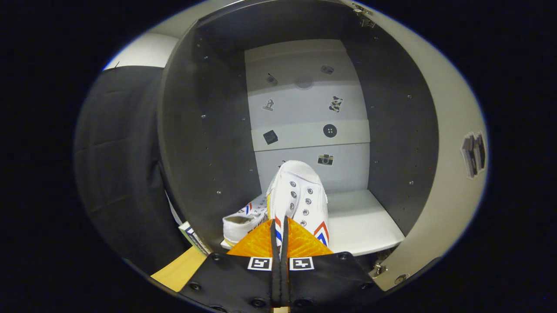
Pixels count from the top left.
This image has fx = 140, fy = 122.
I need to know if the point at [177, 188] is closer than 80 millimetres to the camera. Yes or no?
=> No.
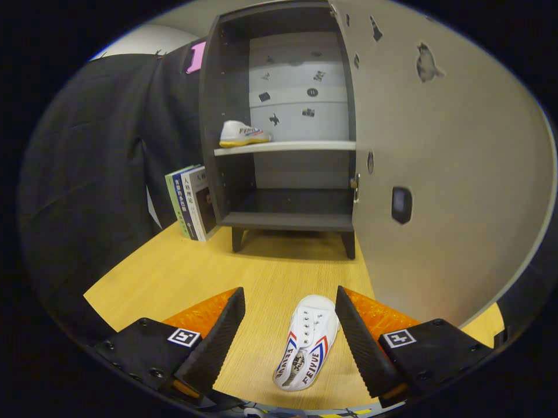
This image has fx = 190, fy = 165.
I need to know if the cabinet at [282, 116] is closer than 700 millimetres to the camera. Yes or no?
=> Yes.
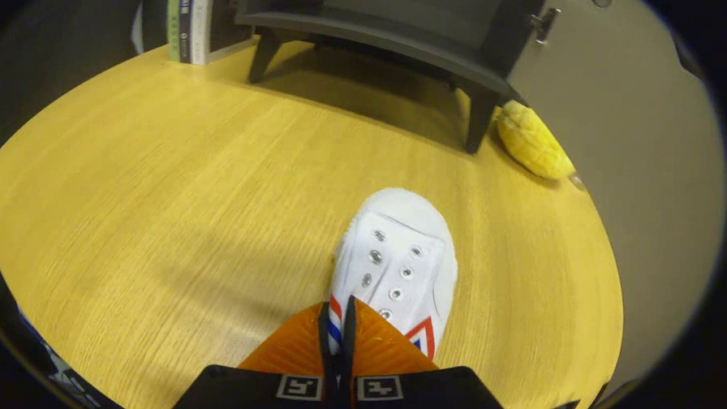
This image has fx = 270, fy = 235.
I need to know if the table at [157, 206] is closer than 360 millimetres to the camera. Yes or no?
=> Yes.
